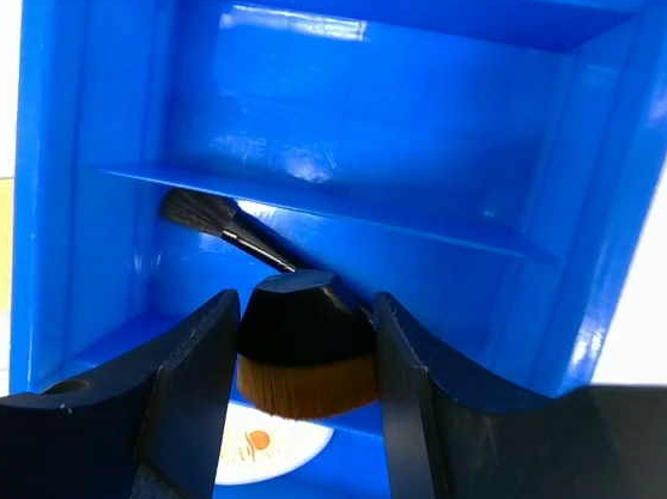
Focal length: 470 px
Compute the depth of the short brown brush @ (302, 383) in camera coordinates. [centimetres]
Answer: approx. 12.8 centimetres
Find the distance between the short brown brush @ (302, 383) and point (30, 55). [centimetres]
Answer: approx. 13.5 centimetres
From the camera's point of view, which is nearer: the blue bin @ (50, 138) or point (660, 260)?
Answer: the blue bin @ (50, 138)
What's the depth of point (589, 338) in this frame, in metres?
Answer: approx. 0.144 metres
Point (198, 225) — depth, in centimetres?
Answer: approx. 22.9 centimetres
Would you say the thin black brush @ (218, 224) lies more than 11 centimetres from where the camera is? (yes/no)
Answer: yes
